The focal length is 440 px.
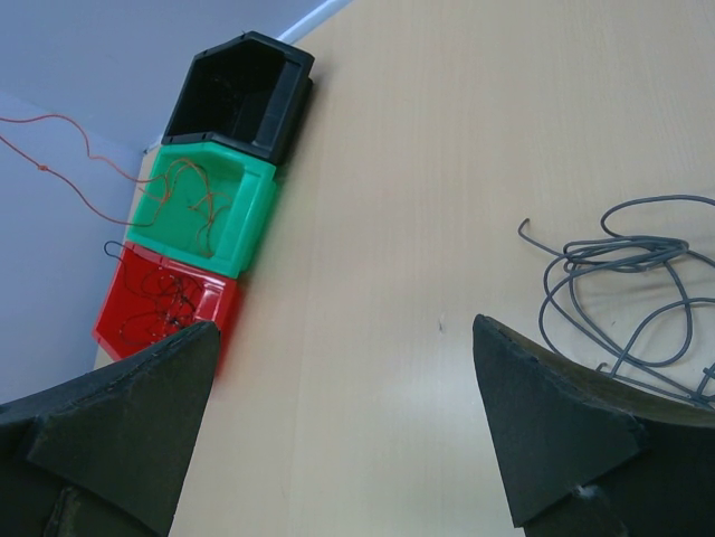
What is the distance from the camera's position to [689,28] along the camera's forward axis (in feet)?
0.777

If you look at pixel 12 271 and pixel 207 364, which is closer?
pixel 207 364

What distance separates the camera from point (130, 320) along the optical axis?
20.69 inches

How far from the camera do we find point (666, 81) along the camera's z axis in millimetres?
237

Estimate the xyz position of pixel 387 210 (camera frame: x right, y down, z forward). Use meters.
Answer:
(0.022, -0.049, 0.354)

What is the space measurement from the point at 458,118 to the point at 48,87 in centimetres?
71.0

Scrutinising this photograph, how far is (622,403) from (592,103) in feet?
0.799

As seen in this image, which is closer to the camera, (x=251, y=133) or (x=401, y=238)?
(x=401, y=238)

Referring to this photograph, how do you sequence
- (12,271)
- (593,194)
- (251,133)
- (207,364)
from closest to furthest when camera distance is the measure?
(207,364) < (593,194) < (251,133) < (12,271)

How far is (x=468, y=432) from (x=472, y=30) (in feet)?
0.974

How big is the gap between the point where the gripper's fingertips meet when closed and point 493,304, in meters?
0.151

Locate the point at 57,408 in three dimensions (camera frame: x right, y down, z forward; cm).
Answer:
(-5.2, 2.4, 7.6)

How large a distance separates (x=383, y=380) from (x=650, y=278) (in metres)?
0.176

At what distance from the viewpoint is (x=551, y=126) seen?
27.7 cm

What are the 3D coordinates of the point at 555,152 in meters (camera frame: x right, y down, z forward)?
(0.121, -0.073, 0.270)

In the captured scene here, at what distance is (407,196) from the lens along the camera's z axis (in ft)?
1.129

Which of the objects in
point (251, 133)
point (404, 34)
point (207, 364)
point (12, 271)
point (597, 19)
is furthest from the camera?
point (12, 271)

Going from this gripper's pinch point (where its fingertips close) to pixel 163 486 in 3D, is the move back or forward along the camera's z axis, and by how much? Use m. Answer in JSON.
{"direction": "back", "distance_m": 0.042}

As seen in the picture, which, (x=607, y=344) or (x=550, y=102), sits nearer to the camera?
(x=607, y=344)

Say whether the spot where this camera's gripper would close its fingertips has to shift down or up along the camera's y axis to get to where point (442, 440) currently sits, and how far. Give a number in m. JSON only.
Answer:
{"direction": "down", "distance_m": 0.085}

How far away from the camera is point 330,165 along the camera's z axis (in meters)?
0.421

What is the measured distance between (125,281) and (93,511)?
0.495 m

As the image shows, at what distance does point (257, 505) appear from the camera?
0.366m

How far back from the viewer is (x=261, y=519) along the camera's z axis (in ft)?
1.175

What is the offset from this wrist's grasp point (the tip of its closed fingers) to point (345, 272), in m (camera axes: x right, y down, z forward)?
(-0.006, -0.019, 0.219)

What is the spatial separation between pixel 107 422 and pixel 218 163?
0.423 metres

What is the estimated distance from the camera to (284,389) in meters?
0.382
